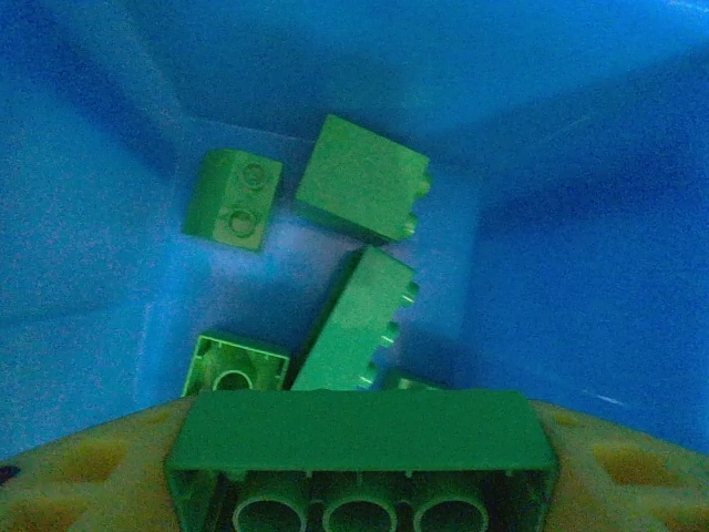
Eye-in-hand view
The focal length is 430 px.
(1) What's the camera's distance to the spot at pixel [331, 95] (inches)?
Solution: Approximately 5.3 in
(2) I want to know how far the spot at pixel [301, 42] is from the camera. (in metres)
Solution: Approximately 0.106 m
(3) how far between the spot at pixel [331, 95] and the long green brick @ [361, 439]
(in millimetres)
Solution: Approximately 105 mm
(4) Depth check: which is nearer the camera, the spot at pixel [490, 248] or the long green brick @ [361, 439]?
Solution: The long green brick @ [361, 439]
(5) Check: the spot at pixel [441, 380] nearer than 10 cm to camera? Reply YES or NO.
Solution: NO
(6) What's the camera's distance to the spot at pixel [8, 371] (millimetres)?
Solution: Approximately 91 mm
